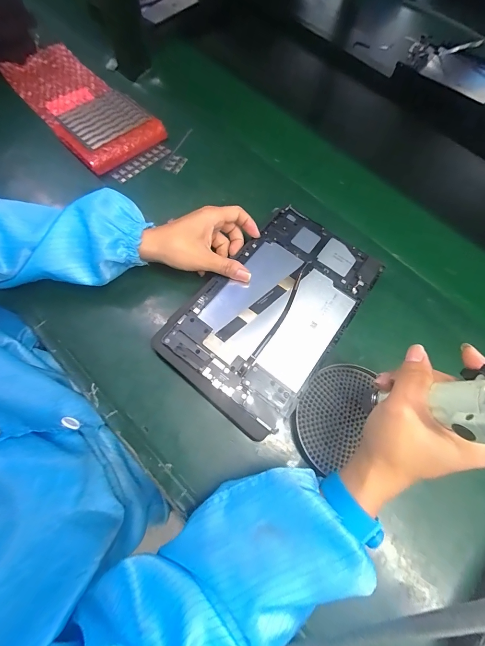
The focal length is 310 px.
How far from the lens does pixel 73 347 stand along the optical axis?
0.34 m

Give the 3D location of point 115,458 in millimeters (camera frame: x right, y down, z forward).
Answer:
(-167, 174, 425)

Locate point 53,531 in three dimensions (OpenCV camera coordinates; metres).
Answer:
(-0.156, 0.171, 0.276)

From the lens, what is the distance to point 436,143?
0.52 meters

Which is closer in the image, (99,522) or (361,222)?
(99,522)

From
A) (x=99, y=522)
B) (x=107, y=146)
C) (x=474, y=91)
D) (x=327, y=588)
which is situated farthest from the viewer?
(x=474, y=91)

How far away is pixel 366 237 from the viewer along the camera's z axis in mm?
422

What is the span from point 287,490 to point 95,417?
0.800 ft

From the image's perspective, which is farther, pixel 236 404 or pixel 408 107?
pixel 408 107

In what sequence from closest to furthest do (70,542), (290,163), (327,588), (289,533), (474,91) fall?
(327,588) < (289,533) < (70,542) < (290,163) < (474,91)

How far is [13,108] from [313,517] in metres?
0.68

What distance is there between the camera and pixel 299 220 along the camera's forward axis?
38.7 centimetres

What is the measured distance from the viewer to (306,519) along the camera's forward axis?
234 millimetres

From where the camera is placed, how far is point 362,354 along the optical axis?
14.16 inches

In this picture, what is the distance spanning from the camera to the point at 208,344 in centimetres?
32.7

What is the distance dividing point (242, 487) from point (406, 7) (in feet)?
3.39

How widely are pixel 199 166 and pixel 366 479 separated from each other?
1.404ft

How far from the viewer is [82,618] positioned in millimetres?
235

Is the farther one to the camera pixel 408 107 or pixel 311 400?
pixel 408 107

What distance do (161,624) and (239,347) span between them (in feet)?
0.70

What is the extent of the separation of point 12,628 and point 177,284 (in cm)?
29.2

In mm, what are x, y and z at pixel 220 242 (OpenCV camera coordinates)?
(-27, -103, 377)

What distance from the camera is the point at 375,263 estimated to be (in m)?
0.37
